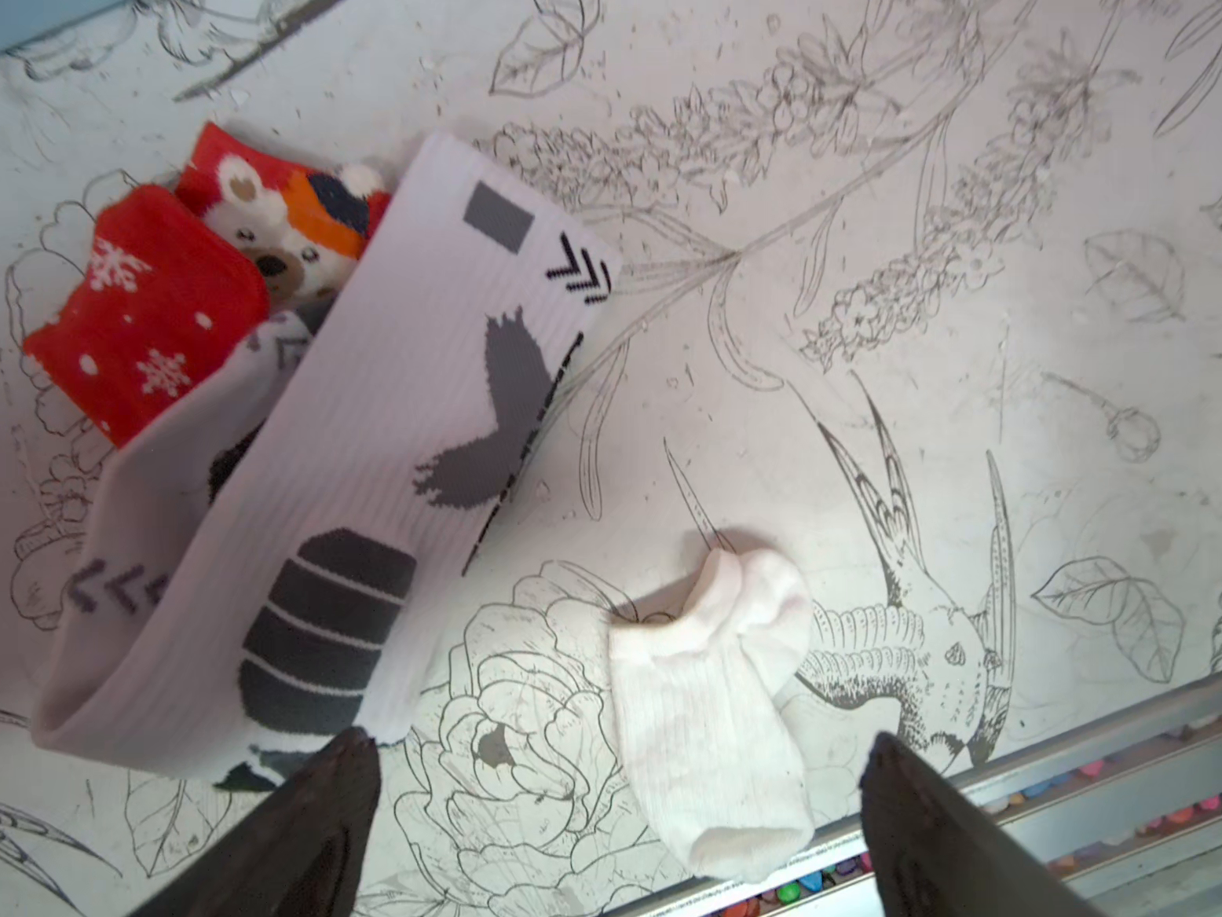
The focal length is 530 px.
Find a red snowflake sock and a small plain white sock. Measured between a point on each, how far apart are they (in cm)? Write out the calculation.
Red snowflake sock: pixel (154, 311), depth ≈ 17.6 cm
Small plain white sock: pixel (708, 709), depth ≈ 19.0 cm
Gap across the image ≈ 22.8 cm
Depth gap = 19.0 - 17.6 = 1.4 cm
Straight-line distance = √(gap across the image² + depth gap²) = √(22.8² + 1.4²) = 22.8 cm
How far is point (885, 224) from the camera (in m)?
0.209
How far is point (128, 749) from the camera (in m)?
0.136
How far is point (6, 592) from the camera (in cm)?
20.0
